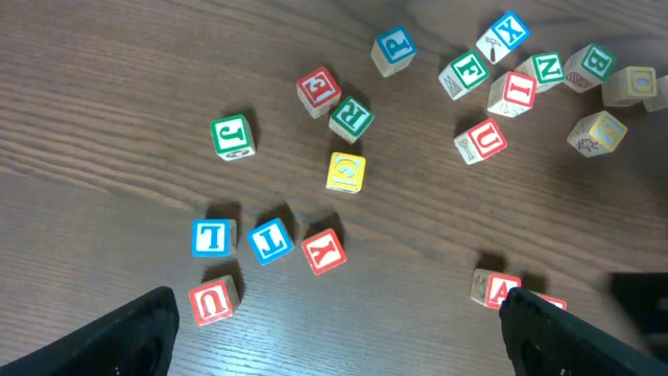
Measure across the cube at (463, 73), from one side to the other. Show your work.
Actual size ≈ 3.2 cm
Edges: (454, 60), (473, 89)
Apparent size = √((473 − 454)² + (89 − 60)²) = 35 px
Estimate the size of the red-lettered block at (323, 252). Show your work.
Actual size ≈ 3.1 cm
Edges: (315, 235), (332, 268)
Apparent size = √((332 − 315)² + (268 − 235)²) = 37 px
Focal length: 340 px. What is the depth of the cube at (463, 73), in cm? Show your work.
Depth = focal length × actual size ÷ apparent size = 340 × 3.2 ÷ 35 = 31.1 cm
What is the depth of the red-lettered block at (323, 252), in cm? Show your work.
Depth = focal length × actual size ÷ apparent size = 340 × 3.1 ÷ 37 = 28.5 cm
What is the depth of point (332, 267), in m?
0.287
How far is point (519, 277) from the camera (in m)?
0.328
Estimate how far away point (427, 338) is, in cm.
31.6
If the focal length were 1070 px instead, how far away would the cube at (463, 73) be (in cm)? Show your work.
Depth = focal length × actual size ÷ apparent size = 1070 × 3.2 ÷ 35 = 97.8 cm
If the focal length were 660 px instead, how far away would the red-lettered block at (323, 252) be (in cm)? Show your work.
Depth = focal length × actual size ÷ apparent size = 660 × 3.1 ÷ 37 = 55.3 cm
